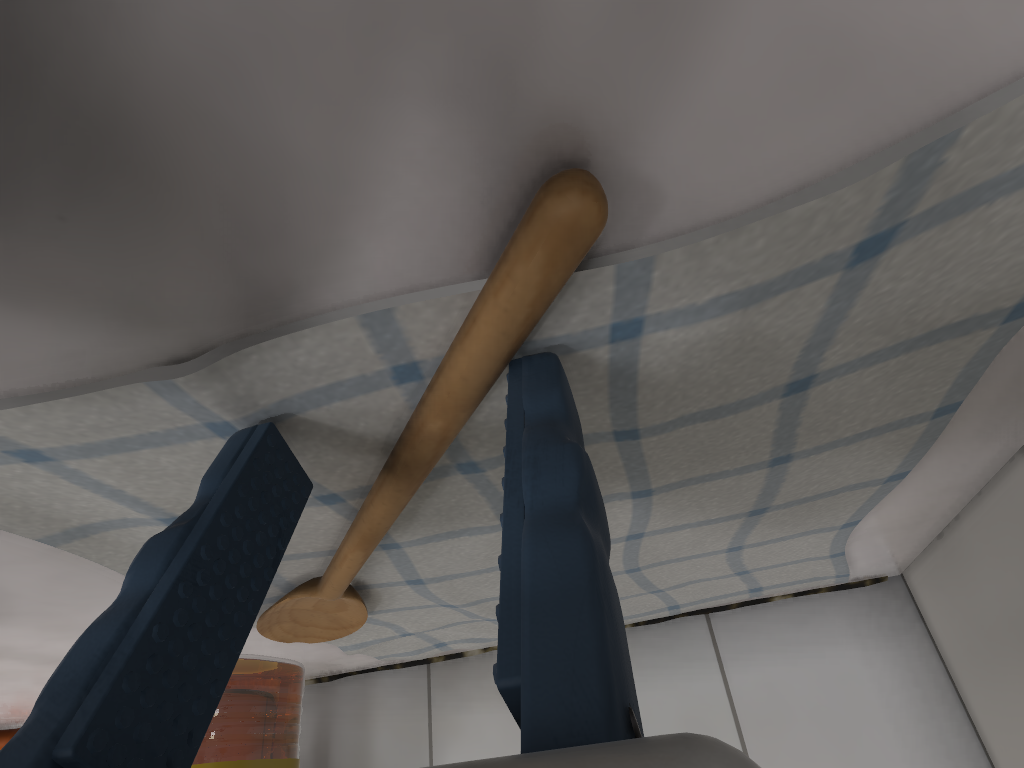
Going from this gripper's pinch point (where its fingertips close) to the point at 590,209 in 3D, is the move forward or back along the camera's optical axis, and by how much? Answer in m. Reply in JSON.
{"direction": "back", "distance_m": 0.045}

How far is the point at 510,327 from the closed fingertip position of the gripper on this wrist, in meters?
0.029

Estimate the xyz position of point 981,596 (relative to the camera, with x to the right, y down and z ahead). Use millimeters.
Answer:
(227, 103, 285)

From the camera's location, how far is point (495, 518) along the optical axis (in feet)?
0.704

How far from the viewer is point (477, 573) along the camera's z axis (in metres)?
0.273

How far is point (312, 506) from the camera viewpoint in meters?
0.193

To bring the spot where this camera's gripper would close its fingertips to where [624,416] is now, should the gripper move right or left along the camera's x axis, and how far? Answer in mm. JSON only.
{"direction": "right", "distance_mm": 29}

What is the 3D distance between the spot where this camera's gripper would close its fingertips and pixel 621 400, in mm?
33

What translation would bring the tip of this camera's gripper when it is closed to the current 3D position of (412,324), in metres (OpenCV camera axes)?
(-0.022, -0.016, -0.014)

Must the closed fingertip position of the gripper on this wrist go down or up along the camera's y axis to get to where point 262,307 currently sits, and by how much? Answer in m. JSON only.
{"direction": "up", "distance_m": 0.019}

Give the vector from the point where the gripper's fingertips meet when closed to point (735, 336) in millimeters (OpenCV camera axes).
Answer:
(51, -15, 3)

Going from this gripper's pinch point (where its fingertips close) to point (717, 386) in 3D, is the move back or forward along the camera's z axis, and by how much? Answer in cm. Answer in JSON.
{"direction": "forward", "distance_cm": 2.2}

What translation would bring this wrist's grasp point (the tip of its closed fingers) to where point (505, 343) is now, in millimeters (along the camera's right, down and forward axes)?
(-3, -11, -22)

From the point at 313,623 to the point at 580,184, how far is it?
27.6 cm

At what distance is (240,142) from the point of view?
0.089m

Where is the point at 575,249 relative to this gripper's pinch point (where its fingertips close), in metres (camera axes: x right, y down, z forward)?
(0.009, -0.025, -0.040)

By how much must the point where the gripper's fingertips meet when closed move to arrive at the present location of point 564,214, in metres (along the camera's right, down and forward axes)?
(0.006, -0.030, -0.045)

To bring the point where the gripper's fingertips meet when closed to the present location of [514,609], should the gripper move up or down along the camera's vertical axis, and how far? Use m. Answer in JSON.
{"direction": "down", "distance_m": 0.026}
